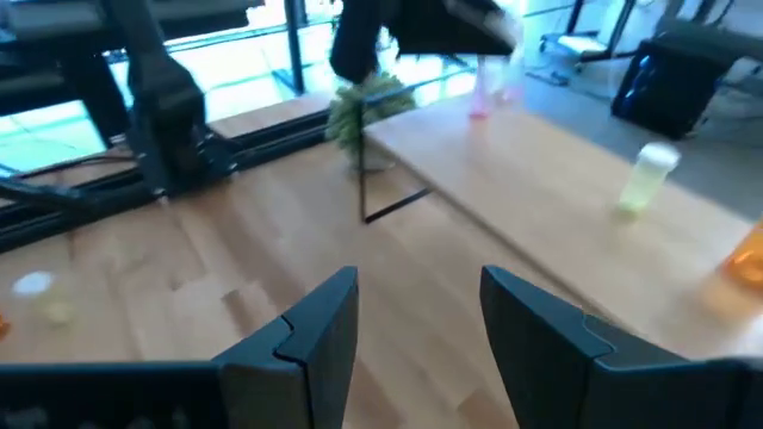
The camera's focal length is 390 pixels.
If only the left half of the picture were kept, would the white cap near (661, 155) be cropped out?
Yes.
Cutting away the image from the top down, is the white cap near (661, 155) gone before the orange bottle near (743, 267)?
Yes.
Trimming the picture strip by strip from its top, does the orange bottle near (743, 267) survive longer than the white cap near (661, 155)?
Yes.
